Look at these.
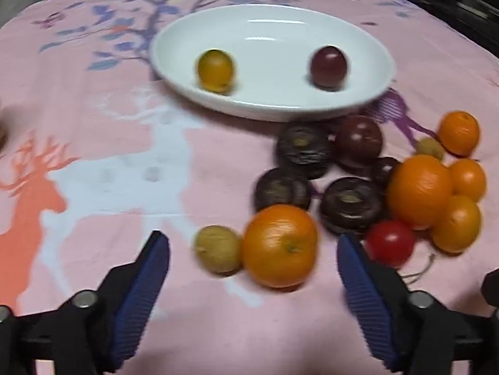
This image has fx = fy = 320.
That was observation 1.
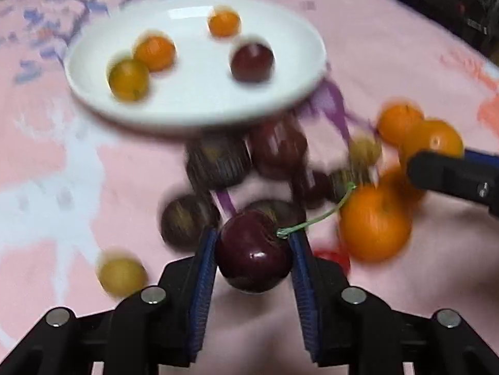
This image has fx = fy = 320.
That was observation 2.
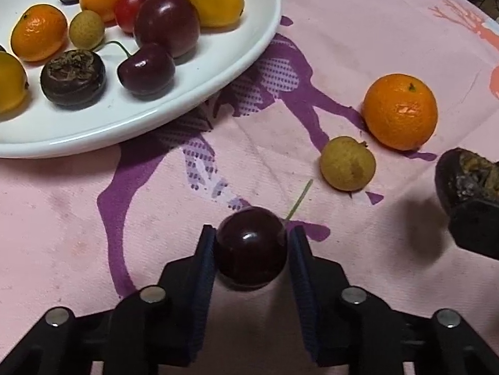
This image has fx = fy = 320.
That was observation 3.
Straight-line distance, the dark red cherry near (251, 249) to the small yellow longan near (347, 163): 5.9 centimetres.
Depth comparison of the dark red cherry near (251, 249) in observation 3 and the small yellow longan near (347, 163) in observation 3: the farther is the small yellow longan.
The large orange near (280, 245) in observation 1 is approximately 4.0 centimetres in width.
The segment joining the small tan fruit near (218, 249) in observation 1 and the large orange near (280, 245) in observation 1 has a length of 3.4 centimetres.
